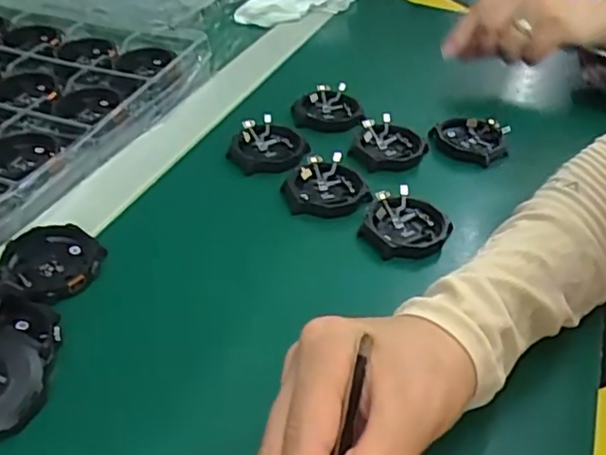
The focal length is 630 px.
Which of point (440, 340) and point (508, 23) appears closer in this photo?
point (440, 340)

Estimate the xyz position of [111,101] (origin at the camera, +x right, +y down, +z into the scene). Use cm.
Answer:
(-13.8, -9.1, 45.4)

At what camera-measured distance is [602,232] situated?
0.317 meters

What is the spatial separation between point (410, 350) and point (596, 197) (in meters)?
0.150

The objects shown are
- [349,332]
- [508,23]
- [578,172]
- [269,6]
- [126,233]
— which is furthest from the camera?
[269,6]

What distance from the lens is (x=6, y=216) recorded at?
36.3 centimetres

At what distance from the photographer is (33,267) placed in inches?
13.51

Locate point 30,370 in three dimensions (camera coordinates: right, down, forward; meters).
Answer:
(-0.120, 0.063, 0.278)

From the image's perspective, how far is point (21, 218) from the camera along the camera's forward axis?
368 mm

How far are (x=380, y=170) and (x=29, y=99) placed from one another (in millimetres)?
260

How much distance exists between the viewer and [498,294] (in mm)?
278

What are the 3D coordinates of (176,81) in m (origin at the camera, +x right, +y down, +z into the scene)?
(-0.097, -0.111, 0.480)

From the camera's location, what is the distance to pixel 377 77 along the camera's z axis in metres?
0.674

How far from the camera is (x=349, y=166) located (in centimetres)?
43.3

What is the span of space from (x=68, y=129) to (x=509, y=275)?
0.299 metres

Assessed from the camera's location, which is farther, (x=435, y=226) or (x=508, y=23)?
(x=508, y=23)

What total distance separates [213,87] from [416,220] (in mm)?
217

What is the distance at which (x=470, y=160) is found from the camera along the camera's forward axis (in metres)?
0.457

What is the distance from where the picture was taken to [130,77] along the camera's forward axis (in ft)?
1.516

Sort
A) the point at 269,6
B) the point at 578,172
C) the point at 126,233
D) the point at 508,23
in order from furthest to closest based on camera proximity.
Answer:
the point at 269,6, the point at 508,23, the point at 126,233, the point at 578,172

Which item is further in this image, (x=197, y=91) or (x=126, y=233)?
(x=197, y=91)

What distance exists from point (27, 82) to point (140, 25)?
12.7cm

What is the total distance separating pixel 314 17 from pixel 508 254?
1.357 ft
